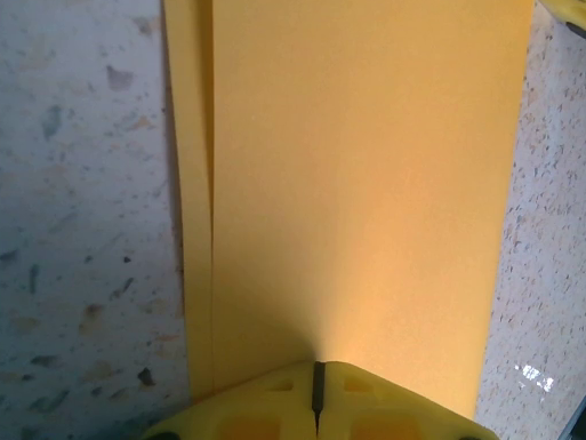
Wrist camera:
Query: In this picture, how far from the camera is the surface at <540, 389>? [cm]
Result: 21.6 centimetres
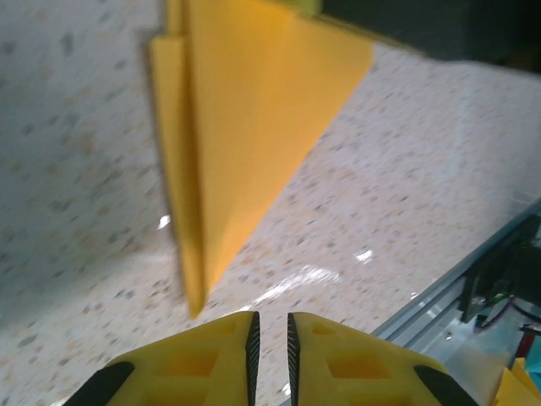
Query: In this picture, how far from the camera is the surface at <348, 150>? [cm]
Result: 16.2 centimetres
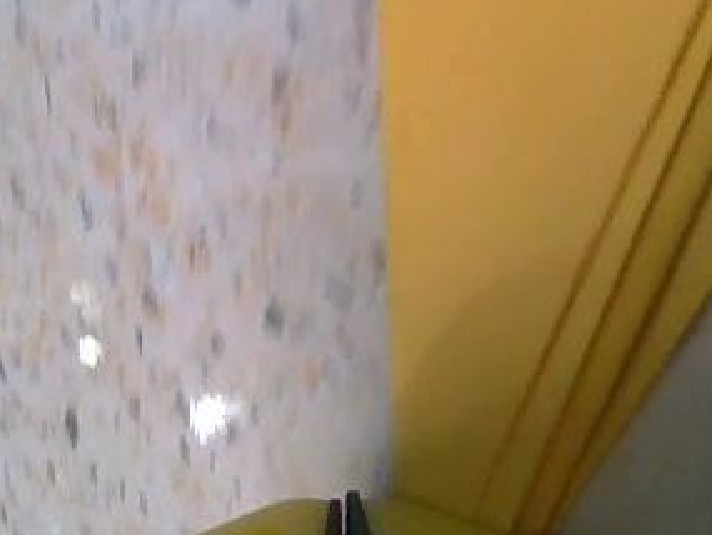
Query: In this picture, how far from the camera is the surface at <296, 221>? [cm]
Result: 9.5 centimetres
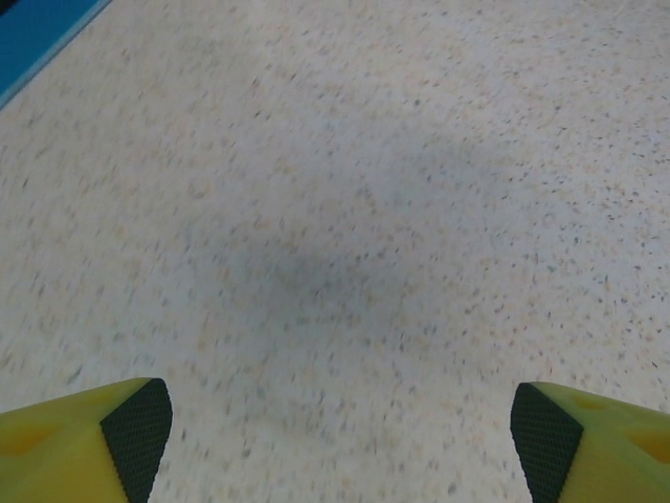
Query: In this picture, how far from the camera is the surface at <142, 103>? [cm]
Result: 24.8 centimetres
